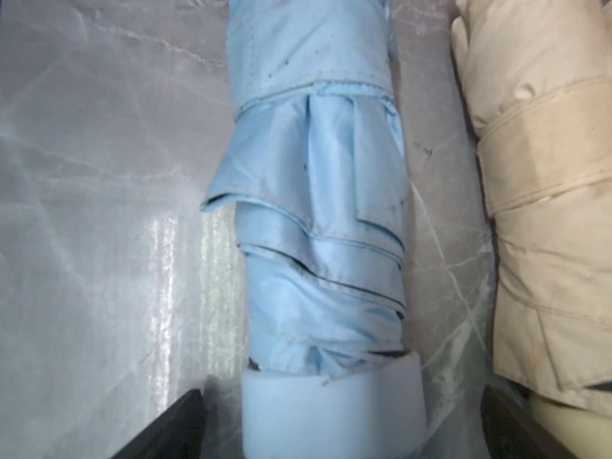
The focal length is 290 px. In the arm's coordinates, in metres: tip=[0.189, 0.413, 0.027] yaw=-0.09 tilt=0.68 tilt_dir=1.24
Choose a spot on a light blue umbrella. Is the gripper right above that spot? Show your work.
Light blue umbrella: at (320, 212)
Spot straight below the gripper: (347, 407)
Offset right in the image ≈ -0.014 m
Offset up in the image ≈ 0.053 m
Image right, in the arm's axes = (cos(yaw), sin(yaw)) = (cos(-0.09), sin(-0.09)) = (0.996, -0.090)
Image up, in the arm's axes = (-sin(yaw), cos(yaw)) = (0.090, 0.996)
Move = offset right × image right + offset up × image up = -0.014 × (0.996, -0.090) + 0.053 × (0.090, 0.996) = (-0.009, 0.054) m
New position = tip + move = (0.189, 0.413) + (-0.009, 0.054) = (0.180, 0.467) m
Length of the move = √((-0.009)² + 0.054²) = 0.055 m
Lined up (within 0.02 m)? 0.055 ≥ 0.02, so no
